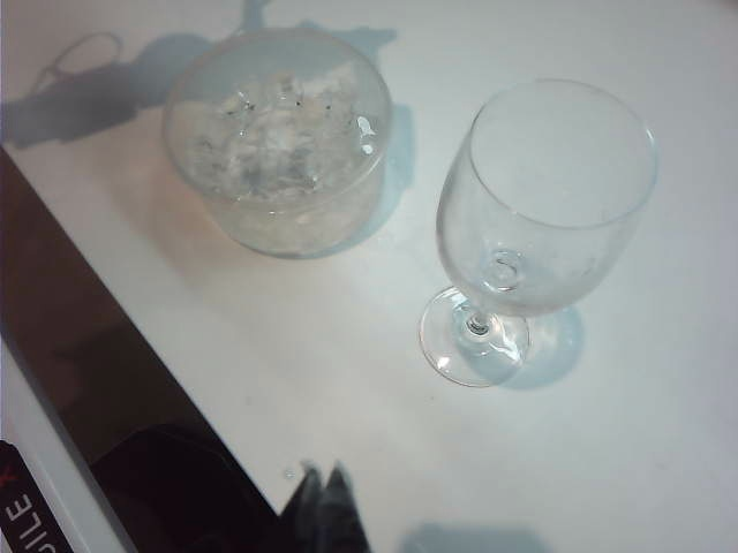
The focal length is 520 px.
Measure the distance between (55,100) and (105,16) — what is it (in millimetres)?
108

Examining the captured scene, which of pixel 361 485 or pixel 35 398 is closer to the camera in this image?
pixel 361 485

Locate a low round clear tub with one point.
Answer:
(277,131)

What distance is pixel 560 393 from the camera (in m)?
0.35

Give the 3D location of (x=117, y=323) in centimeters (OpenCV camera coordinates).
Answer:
(-19.8, 3.7, 40.5)

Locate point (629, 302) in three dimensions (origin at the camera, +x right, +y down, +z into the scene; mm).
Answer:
(180, 20, 374)

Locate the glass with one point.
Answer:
(543, 196)

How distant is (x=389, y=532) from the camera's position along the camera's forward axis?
316 millimetres

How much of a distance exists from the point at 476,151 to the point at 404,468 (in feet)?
0.70

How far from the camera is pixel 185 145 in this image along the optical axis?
37.2 cm

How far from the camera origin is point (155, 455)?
1.273ft

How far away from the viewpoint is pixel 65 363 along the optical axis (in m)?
0.40

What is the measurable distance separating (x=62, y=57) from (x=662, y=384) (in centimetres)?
57.5

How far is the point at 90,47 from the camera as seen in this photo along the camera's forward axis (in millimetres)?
497

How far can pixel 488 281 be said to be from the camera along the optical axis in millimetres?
212

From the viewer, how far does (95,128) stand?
0.46 m

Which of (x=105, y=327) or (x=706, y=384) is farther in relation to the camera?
(x=105, y=327)

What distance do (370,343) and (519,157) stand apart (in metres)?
0.20

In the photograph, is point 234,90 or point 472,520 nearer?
point 472,520
